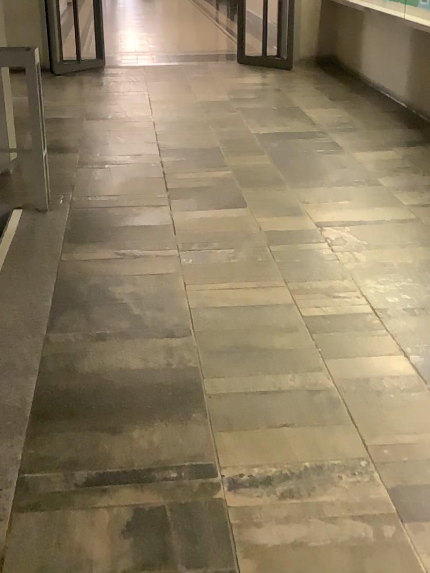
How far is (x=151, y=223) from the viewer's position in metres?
4.37

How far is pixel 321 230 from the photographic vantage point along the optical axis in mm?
4263

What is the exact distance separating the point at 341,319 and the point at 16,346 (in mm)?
1284

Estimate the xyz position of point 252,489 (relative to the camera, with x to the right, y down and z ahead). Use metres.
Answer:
(0.10, 0.57, 2.35)

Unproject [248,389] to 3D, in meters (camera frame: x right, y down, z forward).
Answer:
(0.11, 0.35, 2.86)

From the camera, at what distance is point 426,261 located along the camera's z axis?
12.8ft

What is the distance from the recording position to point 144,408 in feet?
9.01

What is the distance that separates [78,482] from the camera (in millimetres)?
2383

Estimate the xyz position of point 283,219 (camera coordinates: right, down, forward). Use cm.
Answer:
(37, -36, 442)

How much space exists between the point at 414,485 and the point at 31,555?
1063 mm

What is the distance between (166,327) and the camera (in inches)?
129

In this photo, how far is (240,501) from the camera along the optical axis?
2.30 metres

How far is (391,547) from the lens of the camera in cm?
214

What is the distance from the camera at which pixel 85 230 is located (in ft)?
14.0
